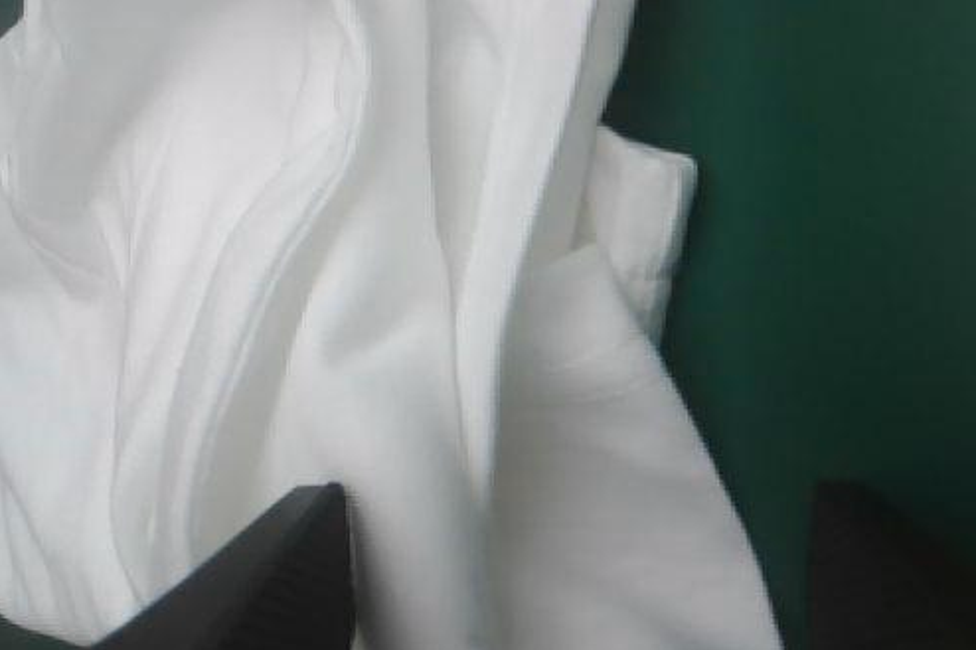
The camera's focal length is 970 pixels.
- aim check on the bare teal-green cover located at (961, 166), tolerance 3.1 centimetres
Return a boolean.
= False
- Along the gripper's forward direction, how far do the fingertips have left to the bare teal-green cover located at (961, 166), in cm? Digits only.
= 1.3
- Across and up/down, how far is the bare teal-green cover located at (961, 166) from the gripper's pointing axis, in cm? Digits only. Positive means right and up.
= 4.6, 4.6
